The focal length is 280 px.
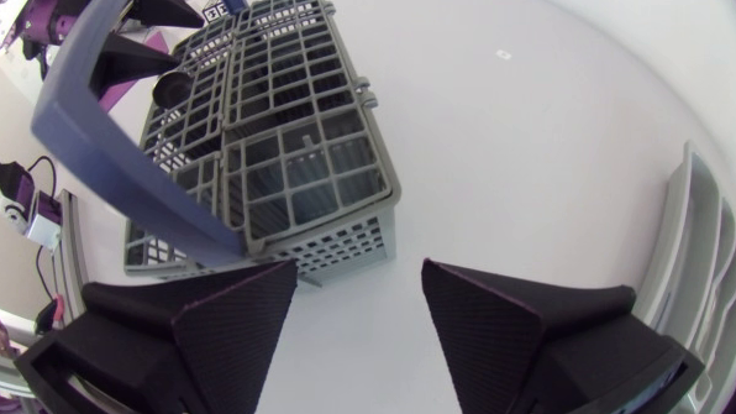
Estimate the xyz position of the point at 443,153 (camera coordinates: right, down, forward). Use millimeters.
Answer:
(68, -47, 243)

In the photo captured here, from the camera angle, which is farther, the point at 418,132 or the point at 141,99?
the point at 141,99

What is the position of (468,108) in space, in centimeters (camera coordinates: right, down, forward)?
(10.2, -9.9, 25.9)

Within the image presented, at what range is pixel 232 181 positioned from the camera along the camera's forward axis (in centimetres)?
12.5

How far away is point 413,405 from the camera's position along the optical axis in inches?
6.60

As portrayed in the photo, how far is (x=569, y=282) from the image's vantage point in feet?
0.60

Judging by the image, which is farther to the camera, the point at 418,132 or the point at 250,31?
the point at 418,132

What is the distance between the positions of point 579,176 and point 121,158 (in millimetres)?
317

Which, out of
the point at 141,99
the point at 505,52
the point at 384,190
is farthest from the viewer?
the point at 141,99

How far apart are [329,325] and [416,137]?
0.588 ft

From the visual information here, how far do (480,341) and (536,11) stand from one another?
51.7 cm

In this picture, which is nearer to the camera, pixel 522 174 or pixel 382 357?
pixel 382 357

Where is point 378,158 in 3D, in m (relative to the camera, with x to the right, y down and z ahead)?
(0.004, -0.020, 0.117)

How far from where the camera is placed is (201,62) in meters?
0.17

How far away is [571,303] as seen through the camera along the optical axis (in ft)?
0.16

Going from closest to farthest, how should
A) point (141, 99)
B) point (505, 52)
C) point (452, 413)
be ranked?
1. point (452, 413)
2. point (505, 52)
3. point (141, 99)

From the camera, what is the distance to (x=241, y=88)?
0.15 metres

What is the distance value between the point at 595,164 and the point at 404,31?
0.944 ft

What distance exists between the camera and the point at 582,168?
0.22 metres

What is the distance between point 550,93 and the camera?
0.842 ft

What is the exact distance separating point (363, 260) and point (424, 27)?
1.046 ft

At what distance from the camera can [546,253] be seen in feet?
0.65

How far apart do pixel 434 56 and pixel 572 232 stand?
9.71 inches
